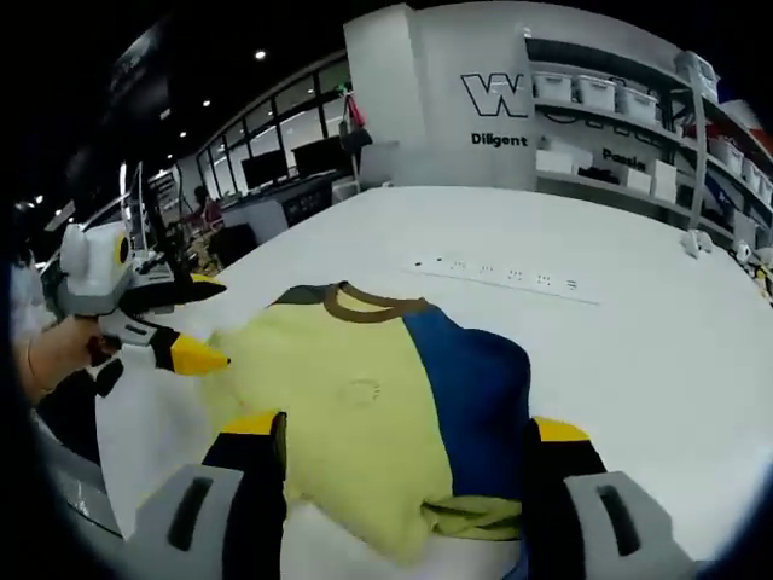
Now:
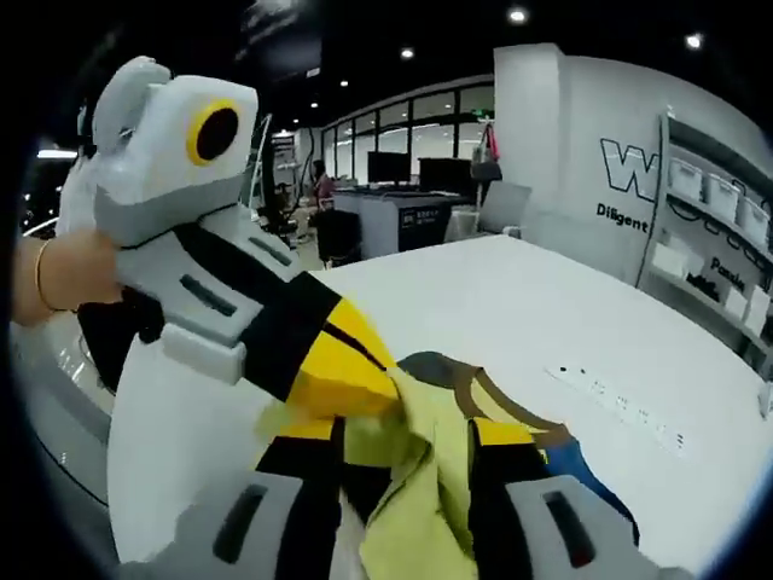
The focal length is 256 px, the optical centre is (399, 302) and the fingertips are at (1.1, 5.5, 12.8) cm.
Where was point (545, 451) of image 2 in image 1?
[401, 318]
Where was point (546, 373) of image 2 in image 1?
[404, 270]
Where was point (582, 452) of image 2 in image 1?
[445, 312]
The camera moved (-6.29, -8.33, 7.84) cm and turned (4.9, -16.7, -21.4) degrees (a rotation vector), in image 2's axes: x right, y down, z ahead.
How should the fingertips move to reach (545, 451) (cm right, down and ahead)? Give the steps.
Match in image 1: (401, 318)
Lens distortion: too large to triangulate
Depth by eye ≈ 18.0 cm
Right of the camera ≈ 13.6 cm
Down from the camera ≈ 13.9 cm
From the fingertips = (right, down, depth) − fingertips = (13.6, 13.9, 18.0) − (1.1, 5.5, 12.8) = (12.5, 8.4, 5.2) cm
Between the fingers? no
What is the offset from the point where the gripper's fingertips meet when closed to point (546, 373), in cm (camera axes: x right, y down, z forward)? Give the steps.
Match in image 1: (404, 270)
Lens distortion: too large to triangulate
Depth by eye ≈ 28.1 cm
Right of the camera ≈ 18.9 cm
Down from the camera ≈ 9.2 cm
From the fingertips = (right, down, depth) − fingertips = (18.9, 9.2, 28.1) − (1.1, 5.5, 12.8) = (17.8, 3.7, 15.3) cm
Between the fingers? no
